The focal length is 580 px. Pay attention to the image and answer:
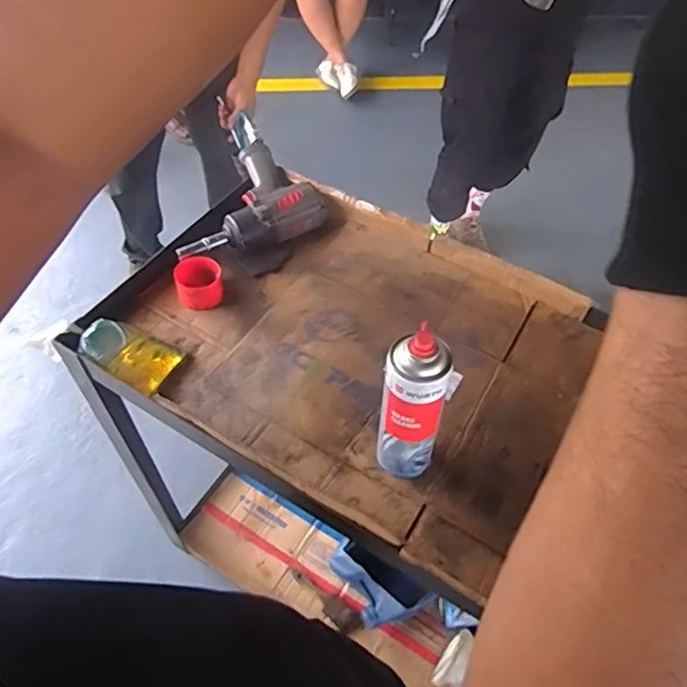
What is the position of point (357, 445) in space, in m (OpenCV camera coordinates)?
(0.017, 0.127, 0.733)

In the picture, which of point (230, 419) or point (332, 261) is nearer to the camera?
point (230, 419)

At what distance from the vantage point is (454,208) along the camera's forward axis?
1.774 metres

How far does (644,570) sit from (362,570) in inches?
47.46

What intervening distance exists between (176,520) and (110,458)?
12.57 inches

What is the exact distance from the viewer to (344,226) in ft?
3.124

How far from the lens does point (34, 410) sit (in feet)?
5.615

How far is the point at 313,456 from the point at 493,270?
0.385m

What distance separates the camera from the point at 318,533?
4.681 ft

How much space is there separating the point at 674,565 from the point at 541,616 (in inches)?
1.94

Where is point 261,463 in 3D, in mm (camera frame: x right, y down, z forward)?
(-93, 135, 662)

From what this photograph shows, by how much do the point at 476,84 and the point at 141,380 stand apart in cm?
120.9

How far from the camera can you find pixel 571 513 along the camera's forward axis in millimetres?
192

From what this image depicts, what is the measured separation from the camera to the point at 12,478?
63.71 inches

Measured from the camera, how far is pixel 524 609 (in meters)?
0.209

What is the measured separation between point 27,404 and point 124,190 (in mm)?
699

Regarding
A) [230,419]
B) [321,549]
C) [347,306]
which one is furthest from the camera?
[321,549]

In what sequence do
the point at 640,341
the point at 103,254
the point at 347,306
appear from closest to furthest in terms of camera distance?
1. the point at 640,341
2. the point at 347,306
3. the point at 103,254

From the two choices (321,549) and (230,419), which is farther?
(321,549)

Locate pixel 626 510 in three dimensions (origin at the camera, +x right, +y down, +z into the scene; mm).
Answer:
(86, 50, 177)

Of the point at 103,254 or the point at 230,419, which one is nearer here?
the point at 230,419

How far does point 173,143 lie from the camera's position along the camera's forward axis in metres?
2.331

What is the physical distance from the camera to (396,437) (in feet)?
2.061
